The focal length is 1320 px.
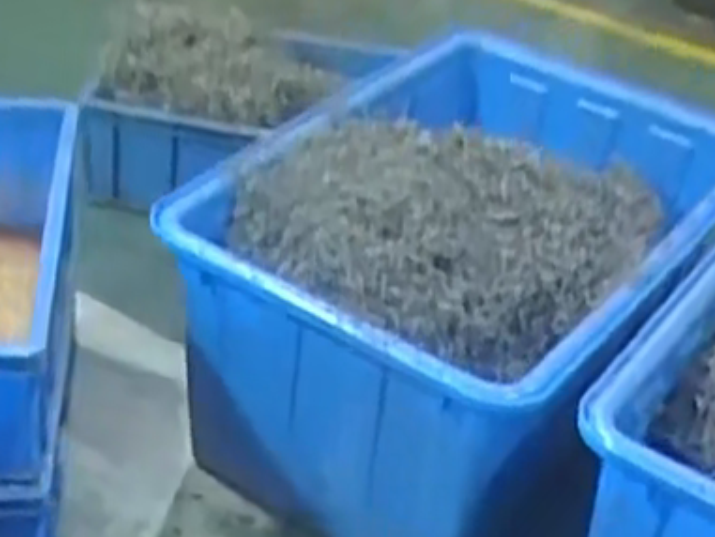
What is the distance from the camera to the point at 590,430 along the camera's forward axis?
1.19m

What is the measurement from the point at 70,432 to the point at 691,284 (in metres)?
0.72

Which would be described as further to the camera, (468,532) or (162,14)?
(162,14)

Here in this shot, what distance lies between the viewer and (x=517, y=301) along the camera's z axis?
130.4 centimetres

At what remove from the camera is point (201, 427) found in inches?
59.08

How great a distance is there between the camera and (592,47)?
2.32m

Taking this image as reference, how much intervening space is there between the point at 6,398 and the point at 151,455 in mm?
385

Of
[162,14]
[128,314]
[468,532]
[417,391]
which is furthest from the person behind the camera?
[162,14]

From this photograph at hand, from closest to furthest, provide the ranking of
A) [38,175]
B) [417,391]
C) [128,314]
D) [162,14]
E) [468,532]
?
[417,391] → [468,532] → [38,175] → [128,314] → [162,14]

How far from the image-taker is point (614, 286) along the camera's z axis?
1.36m

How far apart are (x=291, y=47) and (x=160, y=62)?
0.783ft

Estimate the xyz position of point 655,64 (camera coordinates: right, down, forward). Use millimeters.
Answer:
(534, -366, 2402)

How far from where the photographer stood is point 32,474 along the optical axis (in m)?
1.22

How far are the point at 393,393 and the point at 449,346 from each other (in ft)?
0.23

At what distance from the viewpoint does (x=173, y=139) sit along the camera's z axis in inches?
72.69

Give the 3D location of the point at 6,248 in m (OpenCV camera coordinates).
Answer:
(-0.401, -0.022, 1.484)

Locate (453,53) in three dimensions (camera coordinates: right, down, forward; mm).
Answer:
(123, -277, 1707)

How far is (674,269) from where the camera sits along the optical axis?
1402mm

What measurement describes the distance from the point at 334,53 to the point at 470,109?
1.071ft

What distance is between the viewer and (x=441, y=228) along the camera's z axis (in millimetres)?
1335

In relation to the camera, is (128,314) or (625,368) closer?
(625,368)

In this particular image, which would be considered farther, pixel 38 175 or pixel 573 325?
pixel 38 175

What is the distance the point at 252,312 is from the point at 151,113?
58.5cm
